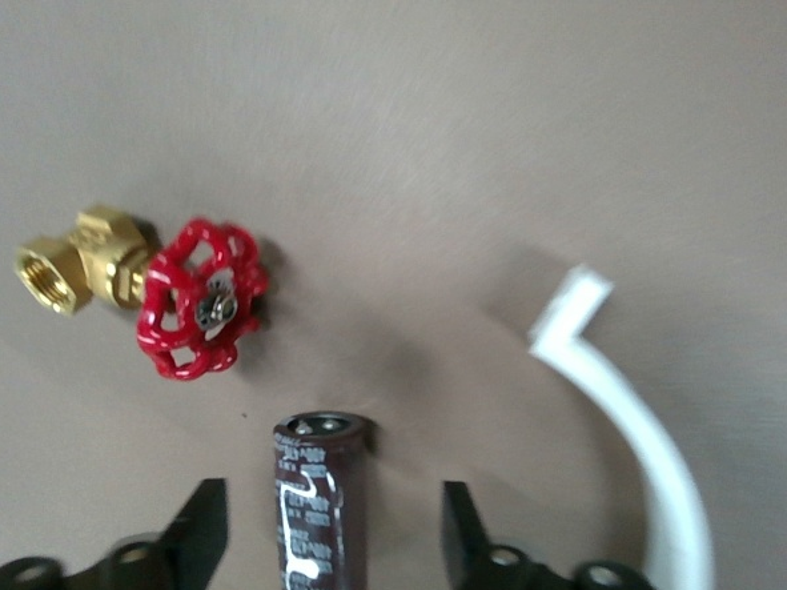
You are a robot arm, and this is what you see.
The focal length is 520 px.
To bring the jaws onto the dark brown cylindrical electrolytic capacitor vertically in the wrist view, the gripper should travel 0.2 cm up.
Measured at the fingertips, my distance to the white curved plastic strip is 9.6 cm.
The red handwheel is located 8.0 cm from the end effector's fingertips.
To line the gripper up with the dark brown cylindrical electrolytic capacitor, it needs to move 0.4 cm left.
